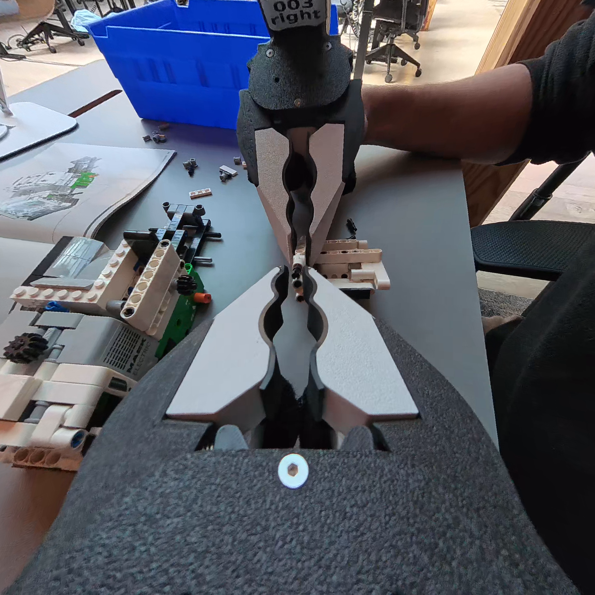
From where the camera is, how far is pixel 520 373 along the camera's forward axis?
8.93 inches

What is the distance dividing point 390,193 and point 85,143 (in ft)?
1.385

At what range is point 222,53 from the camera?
0.293m

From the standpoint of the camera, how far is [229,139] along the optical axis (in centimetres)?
35.7

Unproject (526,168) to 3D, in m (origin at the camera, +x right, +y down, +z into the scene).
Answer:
(1.527, -0.862, 1.668)

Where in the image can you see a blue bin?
(193, 64)

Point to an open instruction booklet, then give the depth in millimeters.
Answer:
(80,180), 290 millimeters

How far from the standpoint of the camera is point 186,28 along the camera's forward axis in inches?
17.09

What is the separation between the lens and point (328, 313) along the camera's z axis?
10.0 centimetres

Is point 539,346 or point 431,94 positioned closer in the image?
point 539,346

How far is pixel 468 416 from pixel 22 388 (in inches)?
6.21

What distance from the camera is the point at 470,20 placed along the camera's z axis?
12.440 feet

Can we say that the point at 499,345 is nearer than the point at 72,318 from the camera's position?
No

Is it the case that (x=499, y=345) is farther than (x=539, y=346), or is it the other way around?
(x=499, y=345)

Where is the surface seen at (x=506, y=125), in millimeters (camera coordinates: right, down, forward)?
(240, -197, 287)

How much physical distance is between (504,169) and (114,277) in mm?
868

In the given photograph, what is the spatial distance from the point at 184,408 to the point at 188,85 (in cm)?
42.8

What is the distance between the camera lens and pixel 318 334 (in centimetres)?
10.7

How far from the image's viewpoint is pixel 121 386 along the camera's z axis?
0.396 feet
